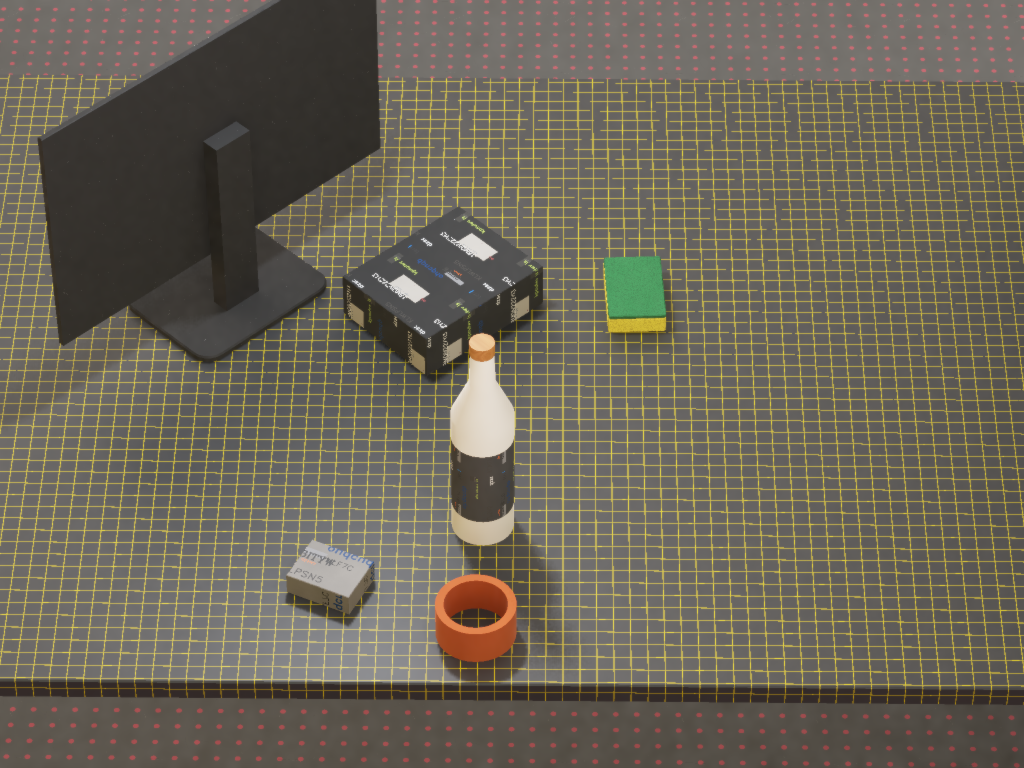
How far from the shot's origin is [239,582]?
472.6 centimetres

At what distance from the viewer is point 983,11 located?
686.5 centimetres

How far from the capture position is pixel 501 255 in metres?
5.054

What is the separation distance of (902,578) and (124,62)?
8.042ft

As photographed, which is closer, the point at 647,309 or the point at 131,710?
the point at 647,309

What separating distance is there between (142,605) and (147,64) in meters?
2.219

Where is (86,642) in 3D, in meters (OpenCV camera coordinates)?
(-0.503, 0.305, 4.656)

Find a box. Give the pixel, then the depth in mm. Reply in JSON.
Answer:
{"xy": [442, 290], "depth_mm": 5006}

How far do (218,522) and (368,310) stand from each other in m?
0.383

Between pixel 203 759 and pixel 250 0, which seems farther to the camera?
pixel 250 0

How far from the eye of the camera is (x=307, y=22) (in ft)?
16.133

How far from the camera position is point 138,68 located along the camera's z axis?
22.138 ft

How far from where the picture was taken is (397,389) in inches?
195.59

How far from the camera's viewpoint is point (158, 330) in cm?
504.0

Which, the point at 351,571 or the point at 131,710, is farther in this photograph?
the point at 131,710

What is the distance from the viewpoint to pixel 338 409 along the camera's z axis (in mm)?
4942

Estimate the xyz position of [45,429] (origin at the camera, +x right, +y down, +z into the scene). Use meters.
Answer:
(-0.582, 0.057, 4.915)

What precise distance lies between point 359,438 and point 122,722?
0.953 metres
